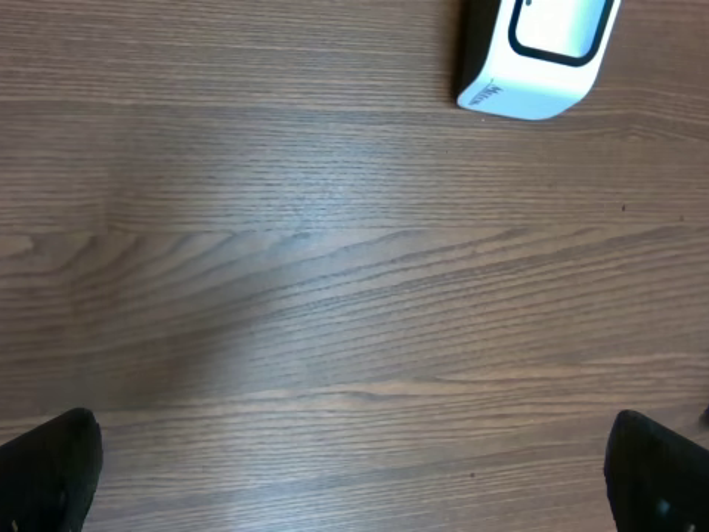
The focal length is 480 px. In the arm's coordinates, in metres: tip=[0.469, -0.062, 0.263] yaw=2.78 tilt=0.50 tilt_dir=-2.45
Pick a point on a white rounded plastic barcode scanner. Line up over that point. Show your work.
White rounded plastic barcode scanner: pixel (536, 39)
Spot straight below the gripper: (250, 301)
Error right in the picture ≈ 0.185 m
Error up in the picture ≈ 0.182 m
Picture right, in the arm's axes = (cos(yaw), sin(yaw)) = (cos(2.78), sin(2.78)) = (-0.935, 0.354)
Picture up, in the arm's axes = (-sin(yaw), cos(yaw)) = (-0.354, -0.935)
Move = error right * picture right + error up * picture up = 0.185 * (-0.935, 0.354) + 0.182 * (-0.354, -0.935) = (-0.237, -0.105) m
Target = tip + move = (0.469, -0.062) + (-0.237, -0.105) = (0.232, -0.167) m
Distance to move = sqrt((-0.237)^2 + (-0.105)^2) = 0.259 m
Already lined up (within 0.02 m)? 0.259 >= 0.02, so no
